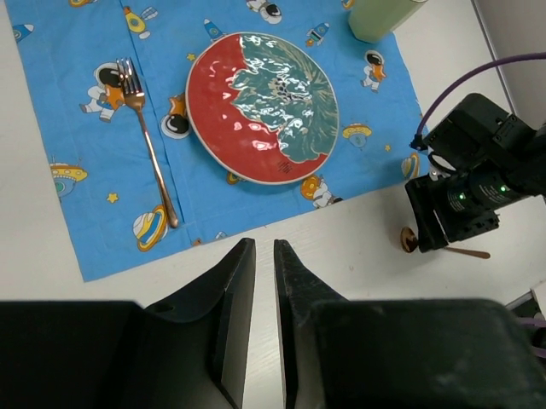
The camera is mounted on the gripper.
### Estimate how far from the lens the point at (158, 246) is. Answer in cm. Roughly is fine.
39 centimeters

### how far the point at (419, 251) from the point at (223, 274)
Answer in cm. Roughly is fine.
50 centimeters

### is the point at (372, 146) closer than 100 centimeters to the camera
Yes

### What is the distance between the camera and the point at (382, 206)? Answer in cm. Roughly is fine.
52 centimeters

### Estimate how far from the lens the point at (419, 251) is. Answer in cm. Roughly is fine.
53 centimeters

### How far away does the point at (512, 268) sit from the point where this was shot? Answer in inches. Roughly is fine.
24 inches

